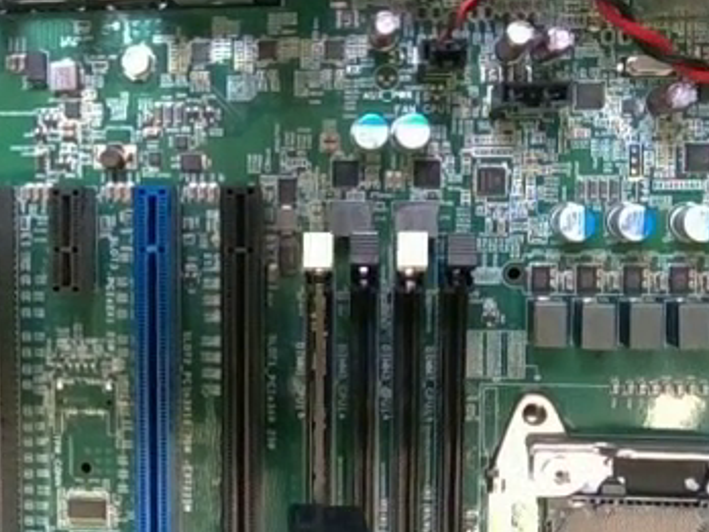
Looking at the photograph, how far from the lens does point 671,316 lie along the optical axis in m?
0.190

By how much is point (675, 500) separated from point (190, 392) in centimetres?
11.4

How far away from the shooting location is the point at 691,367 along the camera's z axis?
0.193m

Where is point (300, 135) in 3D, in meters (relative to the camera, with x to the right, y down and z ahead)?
(-0.013, -0.031, 0.189)

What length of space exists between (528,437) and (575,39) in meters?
0.092

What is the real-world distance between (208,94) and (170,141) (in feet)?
0.048

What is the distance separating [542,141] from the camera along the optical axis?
0.189m

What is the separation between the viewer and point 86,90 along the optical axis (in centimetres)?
18.7

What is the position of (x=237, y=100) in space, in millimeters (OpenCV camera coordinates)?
(-28, -39, 188)

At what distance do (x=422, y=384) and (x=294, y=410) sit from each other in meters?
0.031

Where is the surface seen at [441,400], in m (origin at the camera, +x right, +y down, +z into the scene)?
(0.019, 0.031, 0.190)

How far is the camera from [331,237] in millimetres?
173

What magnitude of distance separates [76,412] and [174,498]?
0.032 metres

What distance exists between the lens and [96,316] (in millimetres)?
192

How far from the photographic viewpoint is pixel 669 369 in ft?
0.635

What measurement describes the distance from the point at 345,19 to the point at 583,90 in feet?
0.187

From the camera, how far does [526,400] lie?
19.2cm

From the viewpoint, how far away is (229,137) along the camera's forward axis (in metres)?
0.189
